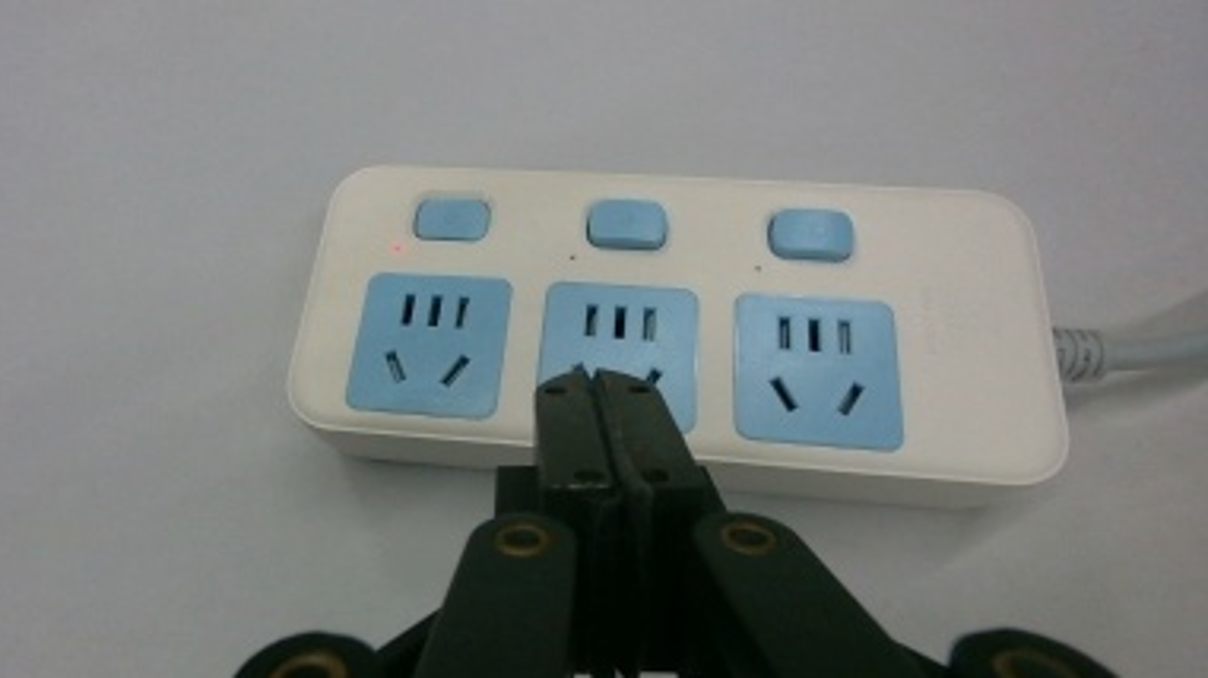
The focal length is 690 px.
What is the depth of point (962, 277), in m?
0.15
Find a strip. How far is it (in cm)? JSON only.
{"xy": [955, 318], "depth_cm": 14.8}
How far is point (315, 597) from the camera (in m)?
0.17
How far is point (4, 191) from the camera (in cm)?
22.0
